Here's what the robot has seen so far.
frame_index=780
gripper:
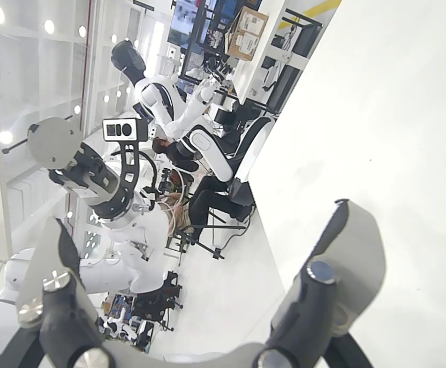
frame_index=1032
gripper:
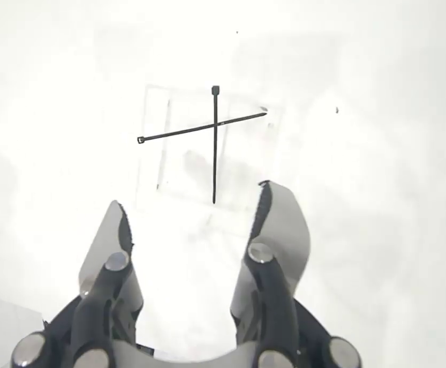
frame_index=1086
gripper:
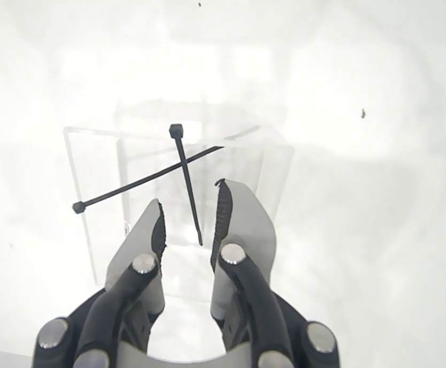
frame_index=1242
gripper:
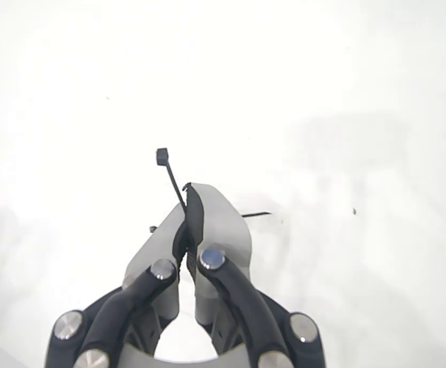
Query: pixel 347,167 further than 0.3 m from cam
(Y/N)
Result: N
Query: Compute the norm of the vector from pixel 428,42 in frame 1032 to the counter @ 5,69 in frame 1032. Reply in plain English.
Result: Somewhere around 0.33 m.
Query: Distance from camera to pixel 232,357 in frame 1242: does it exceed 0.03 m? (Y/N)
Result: Y
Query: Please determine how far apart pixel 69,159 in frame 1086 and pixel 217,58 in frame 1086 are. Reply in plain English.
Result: Somewhere around 0.10 m.
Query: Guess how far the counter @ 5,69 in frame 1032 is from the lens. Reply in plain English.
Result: Somewhere near 0.21 m.
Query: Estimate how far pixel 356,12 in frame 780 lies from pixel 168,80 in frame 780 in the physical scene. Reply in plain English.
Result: Approximately 1.42 m.
